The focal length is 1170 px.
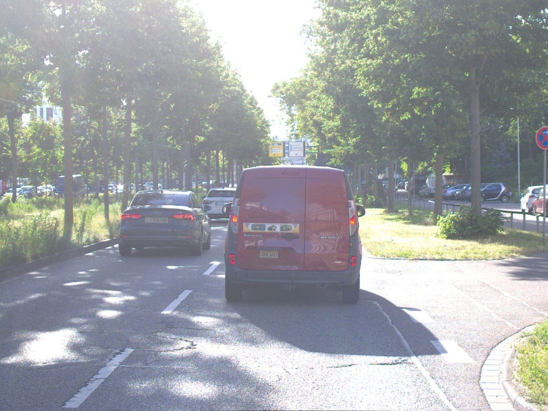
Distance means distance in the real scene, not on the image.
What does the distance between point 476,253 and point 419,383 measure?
48.9 feet

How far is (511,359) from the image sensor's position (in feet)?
34.6

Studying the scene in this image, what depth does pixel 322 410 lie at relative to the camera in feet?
26.5

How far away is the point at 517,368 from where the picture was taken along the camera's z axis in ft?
32.4

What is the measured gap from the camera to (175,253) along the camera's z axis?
24704mm

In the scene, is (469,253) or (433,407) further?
(469,253)

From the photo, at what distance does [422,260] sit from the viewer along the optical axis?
75.8ft

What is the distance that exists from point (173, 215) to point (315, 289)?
9.01 meters

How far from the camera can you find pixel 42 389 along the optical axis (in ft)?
28.6

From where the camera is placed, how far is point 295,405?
827 cm

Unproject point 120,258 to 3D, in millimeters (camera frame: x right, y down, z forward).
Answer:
(-3036, 1033, 23221)

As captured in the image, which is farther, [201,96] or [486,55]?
[201,96]

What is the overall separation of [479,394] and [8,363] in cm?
396

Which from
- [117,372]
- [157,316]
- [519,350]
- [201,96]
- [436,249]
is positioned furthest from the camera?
[201,96]

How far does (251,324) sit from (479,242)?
642 inches

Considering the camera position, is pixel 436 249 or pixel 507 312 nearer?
pixel 507 312

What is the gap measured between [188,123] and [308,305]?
47.1m

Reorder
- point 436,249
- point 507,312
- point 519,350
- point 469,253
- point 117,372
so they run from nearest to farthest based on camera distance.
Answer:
point 117,372 → point 519,350 → point 507,312 → point 469,253 → point 436,249

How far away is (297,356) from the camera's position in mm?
10489

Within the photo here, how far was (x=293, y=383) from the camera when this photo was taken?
9.10 m

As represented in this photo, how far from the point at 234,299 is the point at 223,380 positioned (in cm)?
531

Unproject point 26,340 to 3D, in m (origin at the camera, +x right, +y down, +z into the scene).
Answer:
(-2.38, 1.29, 11.36)

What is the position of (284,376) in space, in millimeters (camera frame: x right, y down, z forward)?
(80, 1357, 9380)
